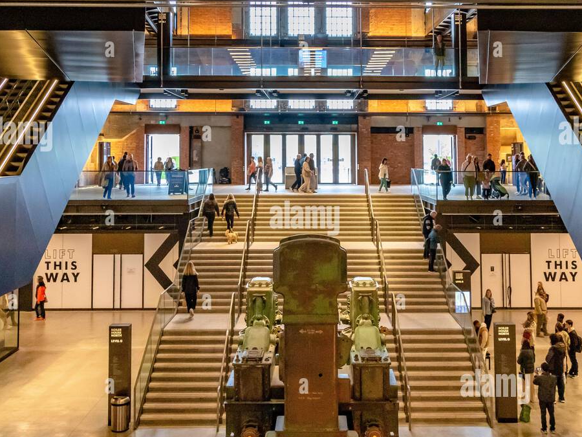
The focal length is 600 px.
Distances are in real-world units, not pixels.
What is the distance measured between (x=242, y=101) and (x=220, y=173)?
11.9ft

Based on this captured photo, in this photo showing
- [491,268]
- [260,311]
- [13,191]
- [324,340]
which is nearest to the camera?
[324,340]

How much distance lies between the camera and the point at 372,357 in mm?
4572

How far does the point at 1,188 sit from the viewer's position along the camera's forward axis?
35.1 ft

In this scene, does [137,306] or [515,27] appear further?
[137,306]

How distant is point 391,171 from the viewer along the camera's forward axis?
30.0m

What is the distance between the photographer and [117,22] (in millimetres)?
9420

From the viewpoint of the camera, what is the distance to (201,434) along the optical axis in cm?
1087

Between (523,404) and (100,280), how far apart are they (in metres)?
15.4

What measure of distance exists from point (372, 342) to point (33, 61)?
964 cm

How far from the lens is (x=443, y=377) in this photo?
12.5 metres

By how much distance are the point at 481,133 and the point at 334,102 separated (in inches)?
294

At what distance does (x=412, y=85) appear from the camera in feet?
61.3

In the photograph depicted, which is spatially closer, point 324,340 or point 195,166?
point 324,340

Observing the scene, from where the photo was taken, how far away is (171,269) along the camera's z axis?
70.3 feet

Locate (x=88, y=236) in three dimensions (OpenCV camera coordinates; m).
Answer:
(-7.20, 0.66, 21.54)

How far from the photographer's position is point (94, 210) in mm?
19736

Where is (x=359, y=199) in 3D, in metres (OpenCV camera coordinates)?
(2.39, -0.65, 21.01)

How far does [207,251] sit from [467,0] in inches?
492

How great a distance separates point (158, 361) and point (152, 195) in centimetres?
808

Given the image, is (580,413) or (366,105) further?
(366,105)

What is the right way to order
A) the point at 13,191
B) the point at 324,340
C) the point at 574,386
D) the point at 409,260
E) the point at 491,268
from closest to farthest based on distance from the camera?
the point at 324,340, the point at 13,191, the point at 574,386, the point at 409,260, the point at 491,268

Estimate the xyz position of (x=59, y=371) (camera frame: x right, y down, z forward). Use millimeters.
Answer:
(-5698, 3768, 14791)
